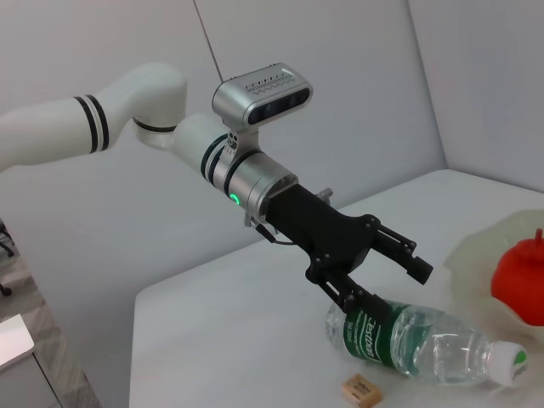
Farther one, the smooth grey wall near (323, 76) or the point at (522, 265)?
a. the point at (522, 265)
b. the smooth grey wall near (323, 76)
Answer: b
Depth to the point at (167, 85), please.
a. 230.5 centimetres
b. 49.6 centimetres
c. 106.9 centimetres
d. 497.0 centimetres
Answer: b
For this image, determine the depth of the point at (406, 286).
a. 27.8 centimetres
b. 133.9 centimetres
c. 61.0 centimetres
Answer: c
Could you work out the distance between the smooth grey wall near (323, 76) and the point at (167, 85)?
a. 44.0 centimetres
b. 85.9 centimetres
Answer: a
How far off is the point at (65, 184) from whoever took this picture?
a. 125.8 centimetres
b. 53.1 centimetres
c. 81.7 centimetres
d. 34.5 centimetres
Answer: c
